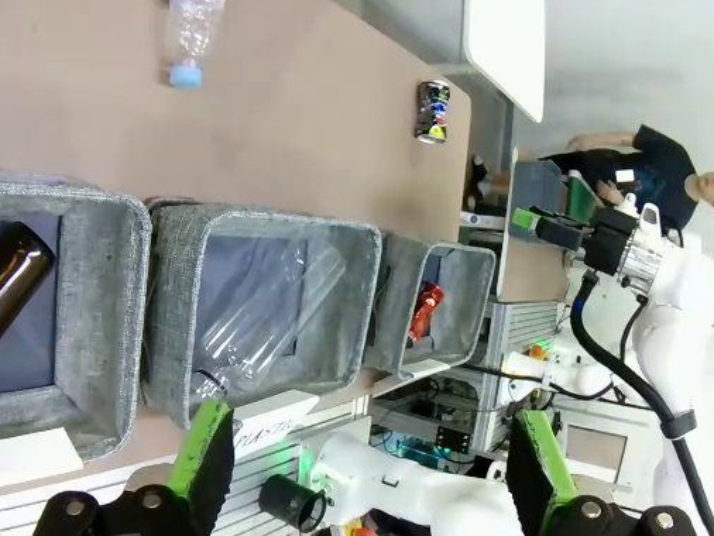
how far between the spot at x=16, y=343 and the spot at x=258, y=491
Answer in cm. 53.4 cm
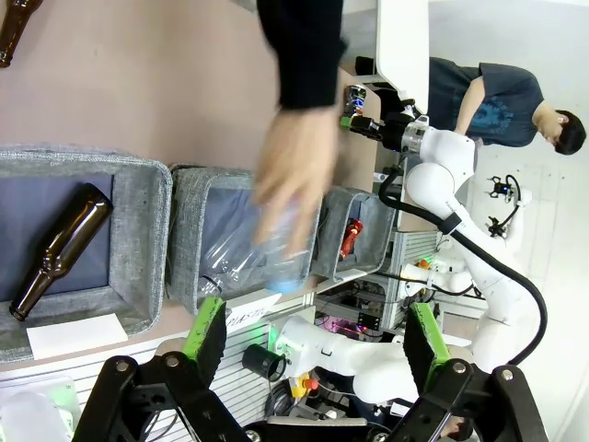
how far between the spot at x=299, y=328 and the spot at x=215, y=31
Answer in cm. 73.1 cm
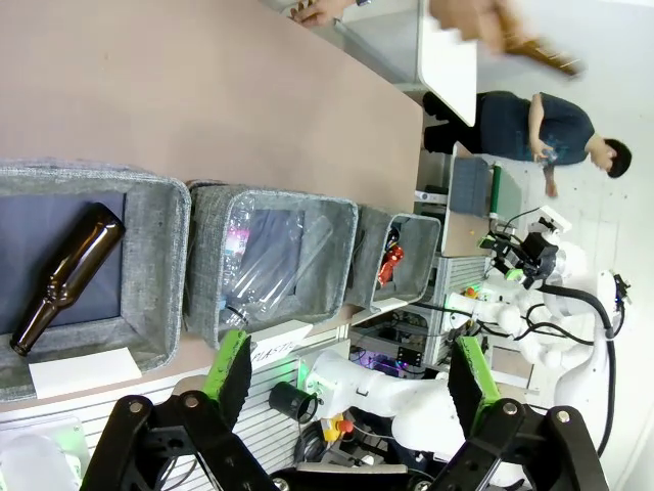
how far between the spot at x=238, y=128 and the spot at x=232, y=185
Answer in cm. 9.1 cm
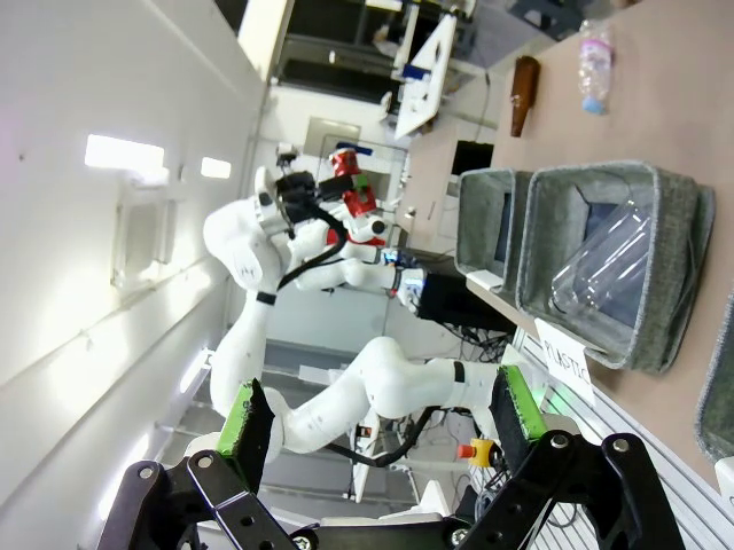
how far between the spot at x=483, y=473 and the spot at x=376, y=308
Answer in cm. 383.7 cm
